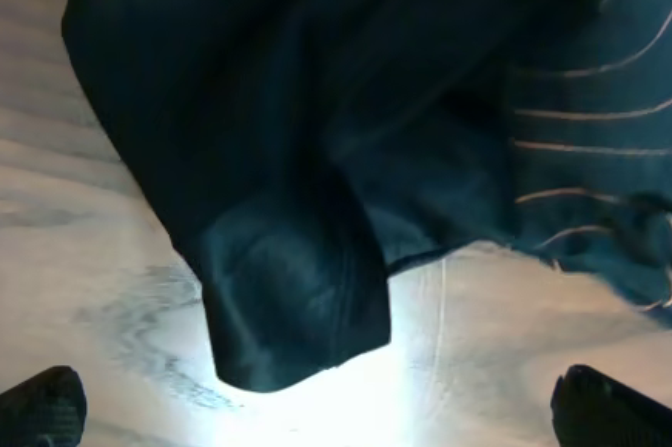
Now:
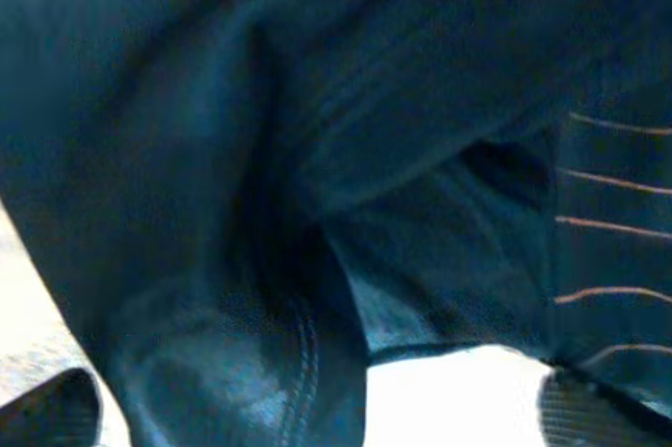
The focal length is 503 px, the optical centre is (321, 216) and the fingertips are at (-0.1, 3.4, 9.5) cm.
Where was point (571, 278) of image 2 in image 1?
[525, 185]
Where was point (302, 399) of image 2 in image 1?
[345, 294]
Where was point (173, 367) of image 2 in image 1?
[252, 270]
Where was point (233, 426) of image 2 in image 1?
[297, 320]
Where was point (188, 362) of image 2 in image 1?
[264, 265]
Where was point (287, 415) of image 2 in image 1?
[335, 309]
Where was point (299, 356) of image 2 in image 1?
[341, 259]
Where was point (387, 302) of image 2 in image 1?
[396, 223]
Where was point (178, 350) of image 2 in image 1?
[256, 254]
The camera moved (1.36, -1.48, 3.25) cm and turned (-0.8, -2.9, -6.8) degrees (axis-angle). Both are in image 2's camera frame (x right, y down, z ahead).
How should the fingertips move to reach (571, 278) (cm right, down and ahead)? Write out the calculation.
Match in image 1: (525, 185)
Lens distortion: small
Corrected for the turn = (525, 185) rotated by (0.8, 2.9, 6.8) degrees = (558, 204)
Disparity in y = 204 − 278 = -74 px
Pixels from centre = 204 − 216 = -12 px
Depth = (focal length × move down − pixels from centre × move ahead) ÷ disparity = (503 × (-1.48) − (-12) × 3.25) ÷ (-74) = (-744.44 − (-39)) ÷ (-74) = -705.44 ÷ (-74) = 9.5 cm
Right of the camera = (x − centre x) × depth ÷ focal length = (571 − 321) × 9.5 ÷ 503 = 4.7 cm
Down from the camera = (y − centre y) × depth ÷ focal length = (278 − 216) × 9.5 ÷ 503 = 1.2 cm
Offset = (right, down, depth) − fingertips = (4.7, 1.2, 9.5) − (-0.1, 3.4, 9.5) = (4.8, -2.2, 0.0) cm
Is that point where the fingertips would close? no
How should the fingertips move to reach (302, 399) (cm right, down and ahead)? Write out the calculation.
Match in image 1: (345, 294)
Lens distortion: small
Corrected for the turn = (345, 294) rotated by (0.8, 2.9, 6.8) degrees = (361, 291)
Disparity in y = 291 − 399 = -108 px
Pixels from centre = 291 − 216 = 75 px
Depth = (focal length × move down − pixels from centre × move ahead) ÷ disparity = (503 × (-1.48) − 75 × 3.25) ÷ (-108) = (-744.44 − 243.75) ÷ (-108) = -988.19 ÷ (-108) = 9.1 cm
Right of the camera = (x − centre x) × depth ÷ focal length = (302 − 321) × 9.1 ÷ 503 = -0.3 cm
Down from the camera = (y − centre y) × depth ÷ focal length = (399 − 216) × 9.1 ÷ 503 = 3.3 cm
Offset = (right, down, depth) − fingertips = (-0.3, 3.3, 9.1) − (-0.1, 3.4, 9.5) = (-0.2, -0.1, -0.4) cm
Is that point where the fingertips would close? yes
